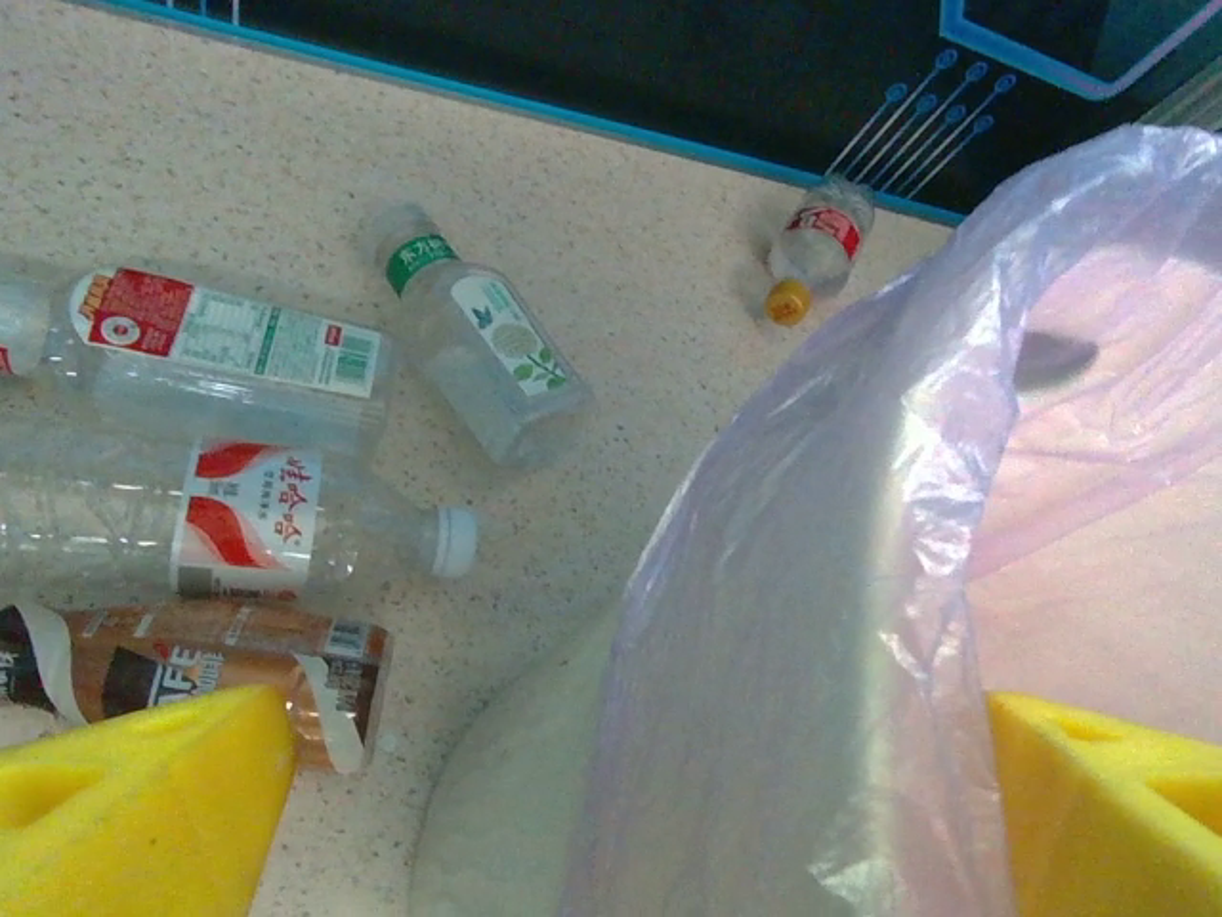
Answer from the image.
Input: How far are the brown coffee bottle seen at [210, 660] and the bin seen at [860, 574] from each other? (in cm) Roughly is fine.
Output: 26 centimetres
Input: how far away is the white-cap bottle seen at [287, 526] from the camera in this shot
(in cm) Roughly is fine.
Output: 29 centimetres
Input: To pick up the orange-cap bottle seen at [818, 245], how wide is it across? (in cm) Roughly is fine.
Output: 6 centimetres
